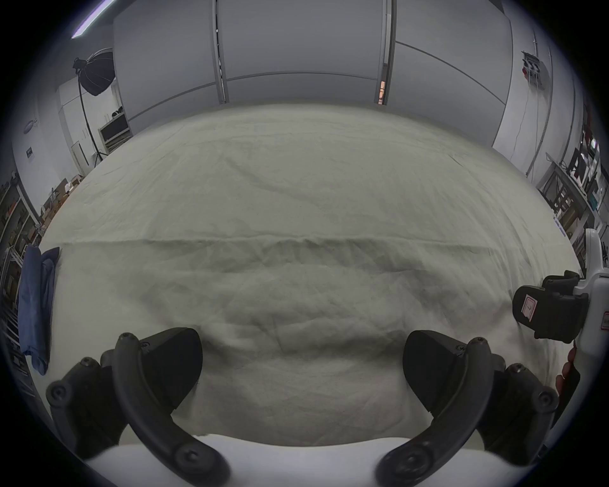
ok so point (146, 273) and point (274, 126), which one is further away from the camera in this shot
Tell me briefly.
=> It would be point (274, 126).
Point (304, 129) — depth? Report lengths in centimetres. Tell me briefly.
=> Close to 22.4 cm.
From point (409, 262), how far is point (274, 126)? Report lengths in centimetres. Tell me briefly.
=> The distance is about 26.1 cm.
